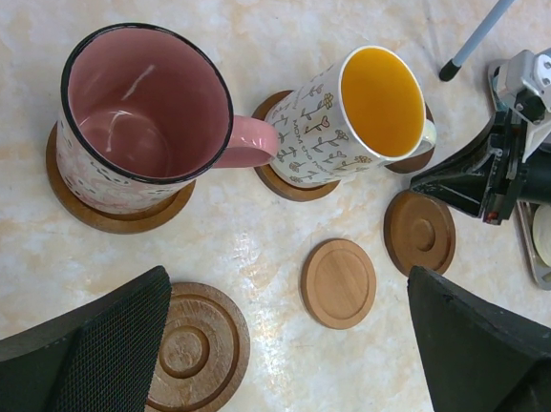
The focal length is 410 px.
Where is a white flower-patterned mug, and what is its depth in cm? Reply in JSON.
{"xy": [348, 135], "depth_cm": 28.5}
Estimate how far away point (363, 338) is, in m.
0.427
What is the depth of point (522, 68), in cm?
30.9
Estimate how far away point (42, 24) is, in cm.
30.5
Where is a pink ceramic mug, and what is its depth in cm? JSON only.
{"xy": [151, 129], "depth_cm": 32.0}
